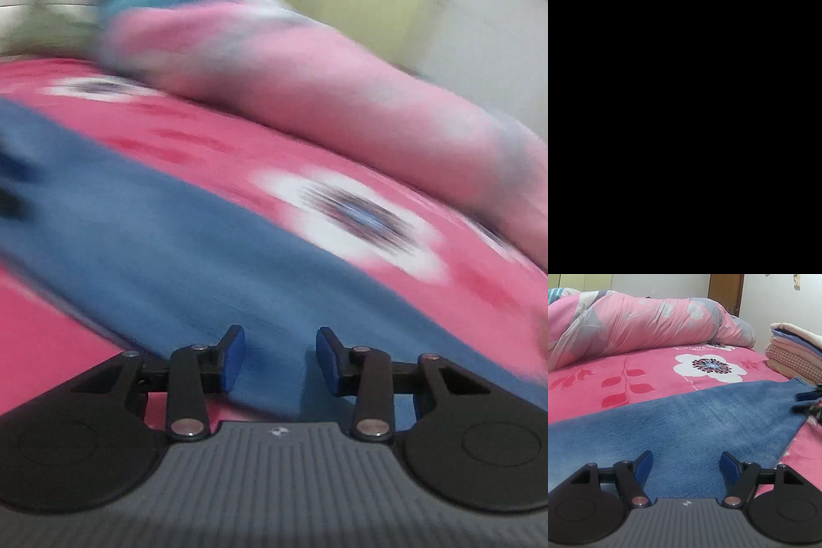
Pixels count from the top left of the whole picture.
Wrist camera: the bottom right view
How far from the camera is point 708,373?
407 millimetres

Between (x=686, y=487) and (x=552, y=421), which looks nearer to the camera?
(x=686, y=487)

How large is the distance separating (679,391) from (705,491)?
216mm

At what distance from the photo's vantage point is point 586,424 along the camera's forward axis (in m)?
0.169

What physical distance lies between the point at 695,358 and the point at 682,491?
0.469 m

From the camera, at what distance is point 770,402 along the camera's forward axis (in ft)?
0.917

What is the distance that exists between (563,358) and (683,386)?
402 mm

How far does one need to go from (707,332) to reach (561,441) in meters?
0.754

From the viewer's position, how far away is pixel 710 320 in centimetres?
68.1

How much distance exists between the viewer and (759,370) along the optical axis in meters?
0.529

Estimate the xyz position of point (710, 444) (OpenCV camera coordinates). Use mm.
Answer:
(29, 38, 173)

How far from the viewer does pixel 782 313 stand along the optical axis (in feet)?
3.897

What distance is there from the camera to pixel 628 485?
6.9cm

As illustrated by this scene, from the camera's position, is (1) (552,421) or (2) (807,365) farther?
(2) (807,365)

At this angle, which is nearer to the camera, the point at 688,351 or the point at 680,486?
the point at 680,486

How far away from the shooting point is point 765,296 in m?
1.281

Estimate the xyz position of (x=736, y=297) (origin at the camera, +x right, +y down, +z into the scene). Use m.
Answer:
(0.698, -1.556, 1.651)
